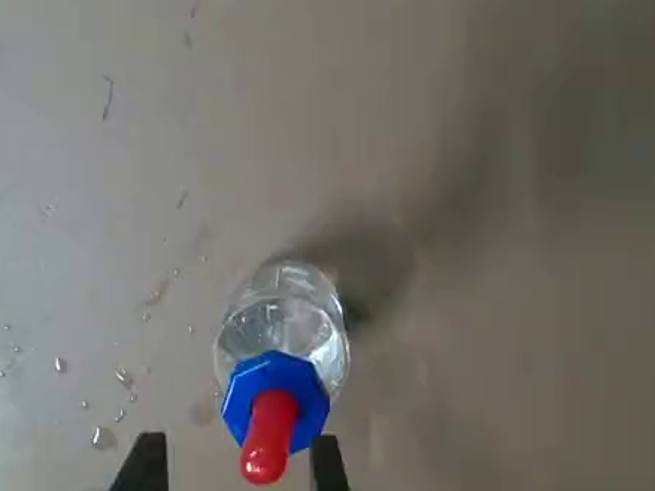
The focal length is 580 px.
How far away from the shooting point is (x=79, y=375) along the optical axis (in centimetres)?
29.5

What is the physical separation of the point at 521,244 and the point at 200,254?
0.518 ft

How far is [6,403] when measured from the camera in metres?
0.296

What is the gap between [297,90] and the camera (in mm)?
270

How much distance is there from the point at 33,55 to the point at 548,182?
0.251 m

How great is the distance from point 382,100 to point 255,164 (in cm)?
6.6

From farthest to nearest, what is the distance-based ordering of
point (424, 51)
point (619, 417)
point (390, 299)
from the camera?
point (619, 417), point (390, 299), point (424, 51)

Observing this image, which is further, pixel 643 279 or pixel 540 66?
pixel 643 279

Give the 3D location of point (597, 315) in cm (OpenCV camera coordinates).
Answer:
(13.5, 3.6, 30.3)

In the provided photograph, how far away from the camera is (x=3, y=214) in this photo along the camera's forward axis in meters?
0.274

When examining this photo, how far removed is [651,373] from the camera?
312 mm

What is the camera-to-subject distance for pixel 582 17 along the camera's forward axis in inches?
10.69

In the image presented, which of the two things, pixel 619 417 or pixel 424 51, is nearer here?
pixel 424 51

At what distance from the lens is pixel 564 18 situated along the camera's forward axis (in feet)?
0.890

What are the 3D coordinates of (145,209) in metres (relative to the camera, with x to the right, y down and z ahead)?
(-0.090, -0.018, 0.278)

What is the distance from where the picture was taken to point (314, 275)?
0.905 ft

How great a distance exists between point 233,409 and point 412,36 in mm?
183

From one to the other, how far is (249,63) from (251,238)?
0.082m

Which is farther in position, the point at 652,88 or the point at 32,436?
the point at 32,436

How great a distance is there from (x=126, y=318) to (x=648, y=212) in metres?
0.263

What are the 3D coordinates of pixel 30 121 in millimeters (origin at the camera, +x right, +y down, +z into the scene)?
(-143, -60, 266)

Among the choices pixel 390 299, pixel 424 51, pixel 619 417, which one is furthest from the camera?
pixel 619 417

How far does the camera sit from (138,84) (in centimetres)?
26.5
